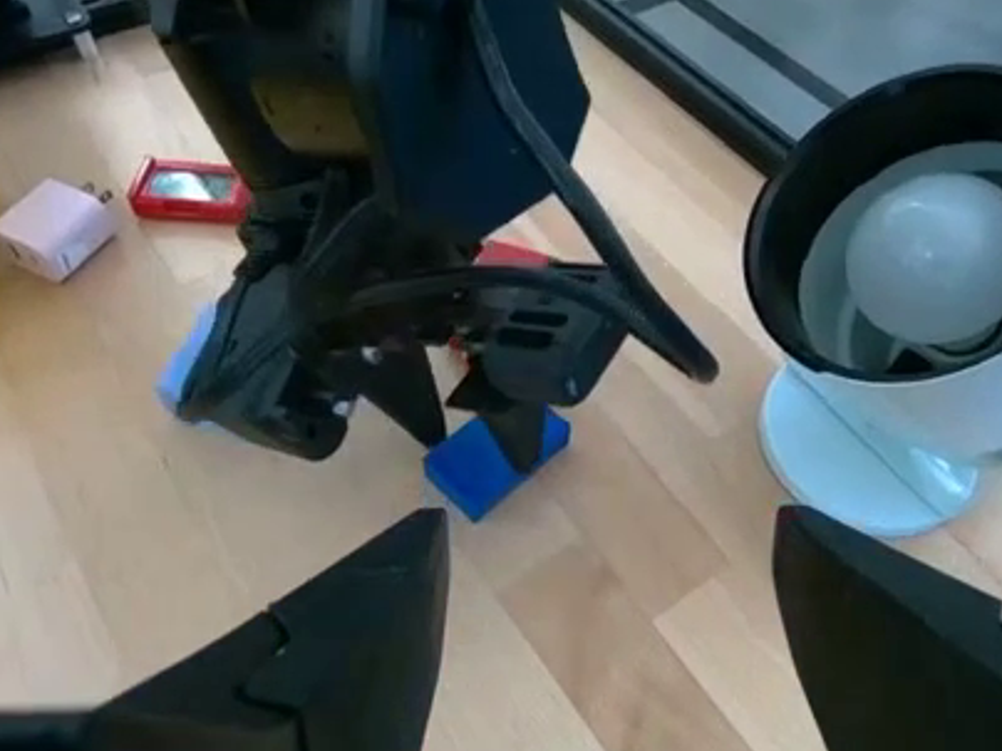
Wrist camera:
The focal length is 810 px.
Question: If a line-scan sensor read this frame column by column starting from the right edge, which would it capture first, the white power adapter at (55,226) or the blue block at (474,474)?
Answer: the blue block

Question: If a line-scan sensor read this frame column by column starting from the right edge, which would it capture first, the white power adapter at (55,226) or the blue block at (474,474)?
Answer: the blue block

Question: If pixel rows were numbered from the bottom of the photo upward, which of the blue block at (474,474) or the white power adapter at (55,226) would sit on a lower-numbered row?
Answer: the blue block

